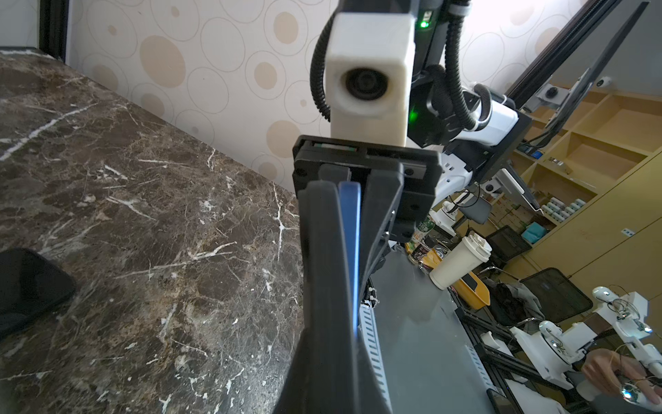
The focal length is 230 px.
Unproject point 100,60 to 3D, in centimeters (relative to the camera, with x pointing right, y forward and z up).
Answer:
(-55.4, 56.3, 33.4)

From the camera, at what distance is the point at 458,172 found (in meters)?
0.421

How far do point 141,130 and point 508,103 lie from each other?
690mm

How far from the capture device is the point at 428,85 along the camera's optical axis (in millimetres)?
209

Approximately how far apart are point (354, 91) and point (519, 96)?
755 millimetres

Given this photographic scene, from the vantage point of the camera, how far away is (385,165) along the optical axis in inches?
5.64

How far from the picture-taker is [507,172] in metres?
0.634

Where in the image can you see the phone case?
[350, 235]

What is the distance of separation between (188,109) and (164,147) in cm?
18.5

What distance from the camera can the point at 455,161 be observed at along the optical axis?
0.429m

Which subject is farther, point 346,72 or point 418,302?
point 418,302

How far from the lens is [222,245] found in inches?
15.94

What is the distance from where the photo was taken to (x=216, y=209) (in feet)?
1.488

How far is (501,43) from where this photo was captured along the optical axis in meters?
0.578

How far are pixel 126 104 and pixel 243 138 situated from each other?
260 mm

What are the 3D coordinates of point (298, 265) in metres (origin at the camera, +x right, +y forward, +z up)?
(-0.061, 0.477, -0.111)

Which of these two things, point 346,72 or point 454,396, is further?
point 454,396

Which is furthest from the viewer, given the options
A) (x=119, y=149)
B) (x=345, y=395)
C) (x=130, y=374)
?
(x=119, y=149)
